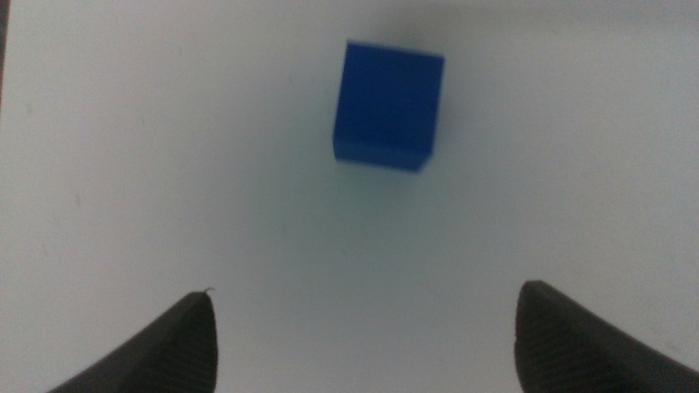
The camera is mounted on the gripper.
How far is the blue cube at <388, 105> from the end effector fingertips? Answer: 140 mm from the fingertips.
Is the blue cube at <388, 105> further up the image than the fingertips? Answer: Yes.
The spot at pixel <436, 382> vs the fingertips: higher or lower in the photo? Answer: The spot at pixel <436, 382> is lower in the photo.
